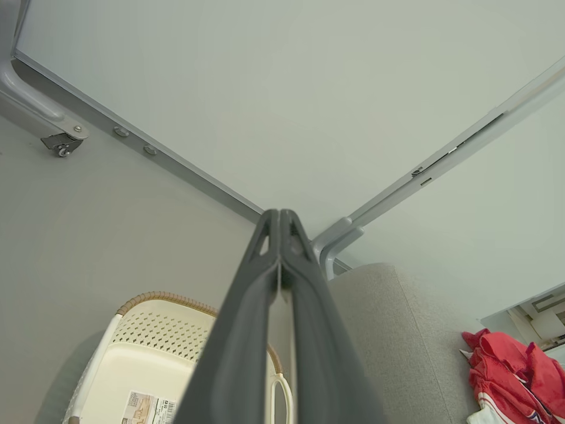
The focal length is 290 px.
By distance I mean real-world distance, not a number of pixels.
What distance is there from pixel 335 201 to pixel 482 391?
536 millimetres

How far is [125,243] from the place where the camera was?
0.574 m

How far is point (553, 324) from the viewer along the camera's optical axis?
3.474 m

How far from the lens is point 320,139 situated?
0.727 metres

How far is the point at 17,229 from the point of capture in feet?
1.467

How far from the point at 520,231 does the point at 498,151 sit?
0.371m

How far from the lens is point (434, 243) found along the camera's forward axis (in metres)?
0.991

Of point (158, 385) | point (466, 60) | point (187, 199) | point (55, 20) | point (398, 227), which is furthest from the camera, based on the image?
point (398, 227)

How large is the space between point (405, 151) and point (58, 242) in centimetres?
79.5

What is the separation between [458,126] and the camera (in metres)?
0.723

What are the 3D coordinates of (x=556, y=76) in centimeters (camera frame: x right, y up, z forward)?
(62.4, 30.9, 63.9)

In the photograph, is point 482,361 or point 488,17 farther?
point 488,17

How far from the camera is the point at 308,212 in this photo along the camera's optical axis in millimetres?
889

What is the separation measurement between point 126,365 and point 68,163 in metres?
0.425

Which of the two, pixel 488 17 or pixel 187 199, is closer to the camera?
pixel 488 17

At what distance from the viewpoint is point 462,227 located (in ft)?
3.101

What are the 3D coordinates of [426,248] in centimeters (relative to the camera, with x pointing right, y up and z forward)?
(49.4, -12.3, 100.6)

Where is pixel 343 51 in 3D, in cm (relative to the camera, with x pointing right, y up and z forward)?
(12.8, 33.6, 59.5)

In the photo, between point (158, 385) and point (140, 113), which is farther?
point (140, 113)

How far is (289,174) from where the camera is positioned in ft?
2.602

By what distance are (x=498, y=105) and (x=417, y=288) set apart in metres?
0.482

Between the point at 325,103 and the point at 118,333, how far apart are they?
60.7 cm

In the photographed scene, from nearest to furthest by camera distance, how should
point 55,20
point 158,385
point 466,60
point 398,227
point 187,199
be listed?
point 158,385 < point 55,20 < point 466,60 < point 187,199 < point 398,227
